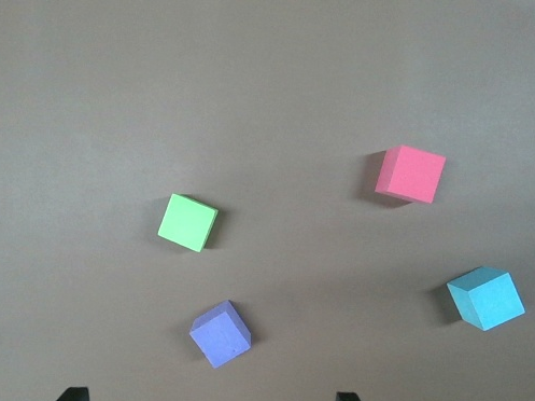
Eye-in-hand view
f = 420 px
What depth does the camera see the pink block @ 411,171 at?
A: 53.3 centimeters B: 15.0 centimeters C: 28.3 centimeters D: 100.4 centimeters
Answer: A
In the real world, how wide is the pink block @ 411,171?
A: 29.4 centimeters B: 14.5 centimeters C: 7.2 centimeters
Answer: C
